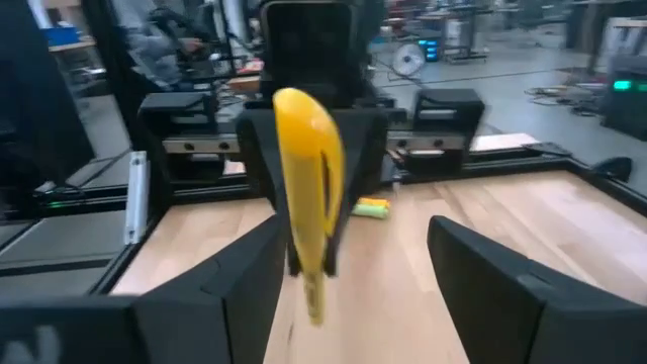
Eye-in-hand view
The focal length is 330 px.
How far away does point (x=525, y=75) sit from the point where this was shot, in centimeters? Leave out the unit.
378

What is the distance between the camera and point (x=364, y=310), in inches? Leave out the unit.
14

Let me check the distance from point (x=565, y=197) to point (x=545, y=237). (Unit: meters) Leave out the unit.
0.13

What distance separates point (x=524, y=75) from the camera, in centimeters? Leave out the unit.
379

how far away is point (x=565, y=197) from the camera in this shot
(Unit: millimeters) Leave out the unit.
520

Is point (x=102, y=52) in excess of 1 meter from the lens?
No

